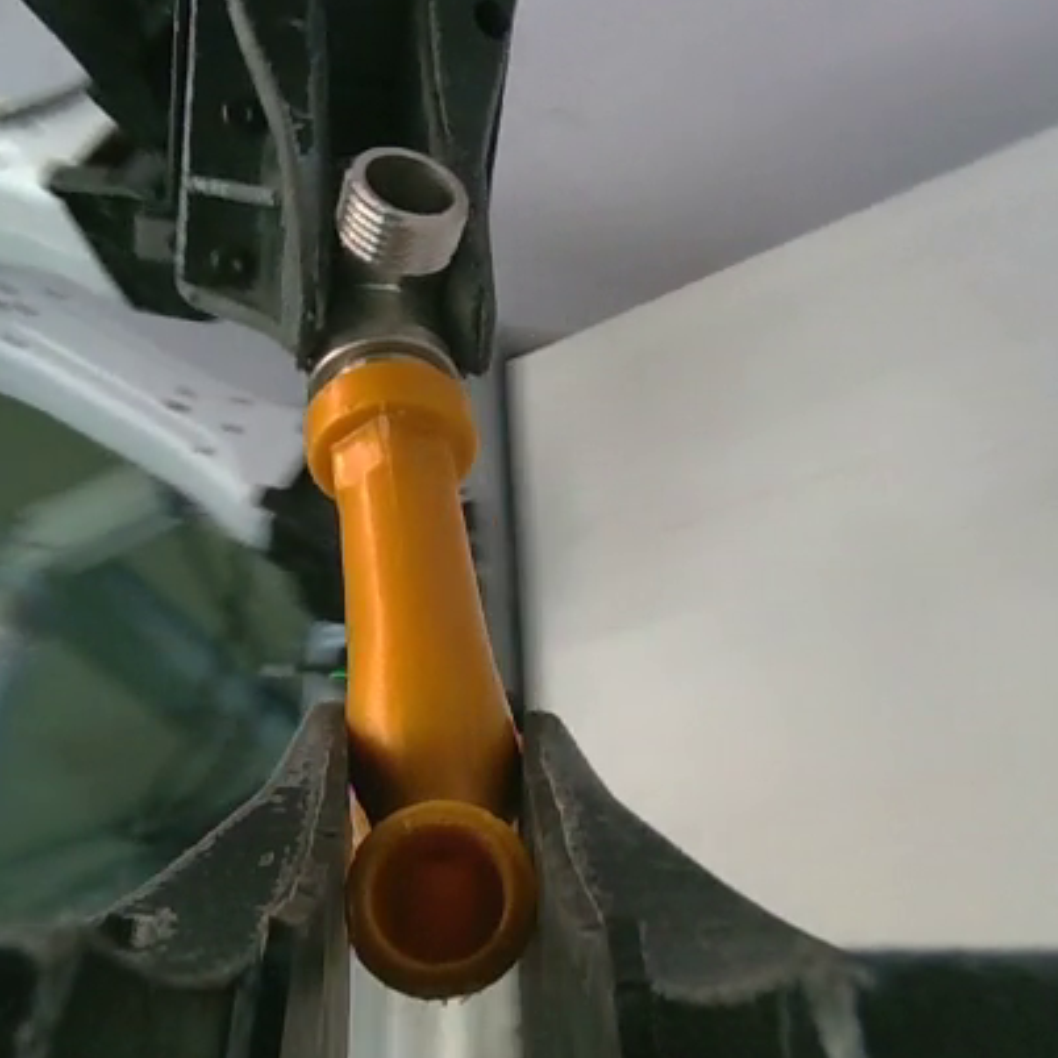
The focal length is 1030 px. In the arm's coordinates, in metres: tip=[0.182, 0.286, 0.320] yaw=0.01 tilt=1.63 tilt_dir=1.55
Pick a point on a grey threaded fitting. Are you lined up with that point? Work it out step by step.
Grey threaded fitting: at (401, 196)
Going straight down, the gripper lands at: (445, 726)
Error right in the picture ~ 0.016 m (measured parallel to the ground, though from here the point appears left of the landing spot)
Error up in the picture ~ 0.077 m
Picture right, in the arm's axes = (cos(yaw), sin(yaw)) = (cos(0.01), sin(0.01)) = (1.000, 0.010)
Picture up, in the arm's axes = (-sin(yaw), cos(yaw)) = (-0.010, 1.000)
Move = error right * picture right + error up * picture up = 0.016 * (1.000, 0.010) + 0.077 * (-0.010, 1.000) = (0.015, 0.077) m
Goal = tip + move = (0.182, 0.286) + (0.015, 0.077) = (0.197, 0.363) m
Distance to move = sqrt(0.015**2 + 0.077**2) = 0.078 m
Lined up (within 0.02 m)? 0.078 >= 0.02, so no
